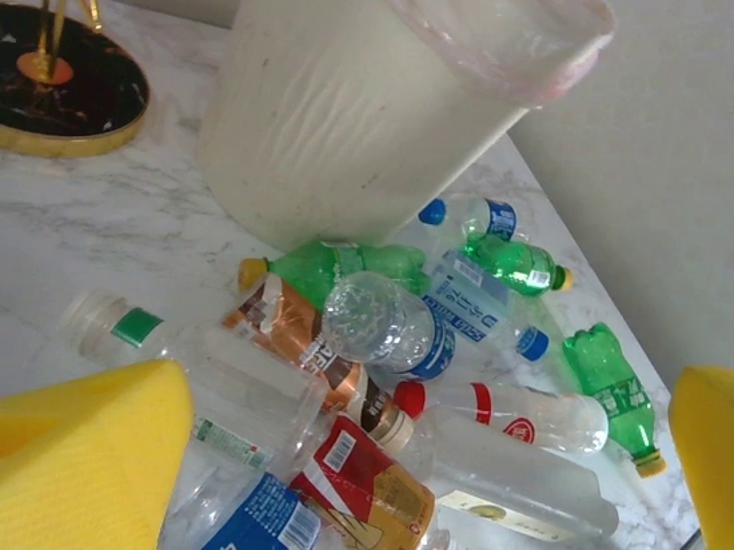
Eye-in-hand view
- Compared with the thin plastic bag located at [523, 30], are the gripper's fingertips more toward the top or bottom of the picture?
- The gripper's fingertips are closer to the bottom edge than the thin plastic bag located at [523, 30].
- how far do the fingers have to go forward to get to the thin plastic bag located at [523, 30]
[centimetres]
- 24.1 cm or so.
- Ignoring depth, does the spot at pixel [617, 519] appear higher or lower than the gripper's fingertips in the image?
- In the image, the spot at pixel [617, 519] appears lower than the gripper's fingertips.
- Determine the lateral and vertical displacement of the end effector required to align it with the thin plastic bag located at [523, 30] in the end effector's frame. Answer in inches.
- Go 2.0 in right and 1.0 in up.
